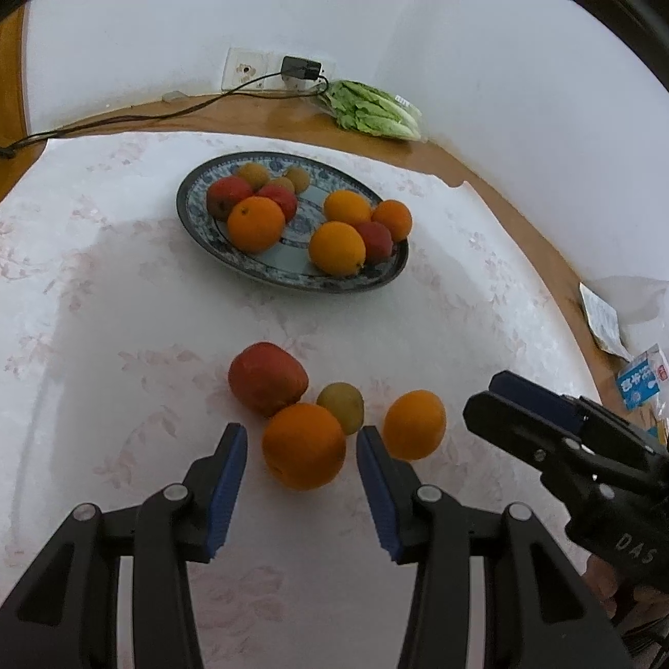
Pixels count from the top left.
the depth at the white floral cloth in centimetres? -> I'd say 14.0 cm.
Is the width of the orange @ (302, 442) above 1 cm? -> yes
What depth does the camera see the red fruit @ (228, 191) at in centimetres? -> 18.1 cm or so.
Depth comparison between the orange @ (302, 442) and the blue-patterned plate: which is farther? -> Farther: the blue-patterned plate
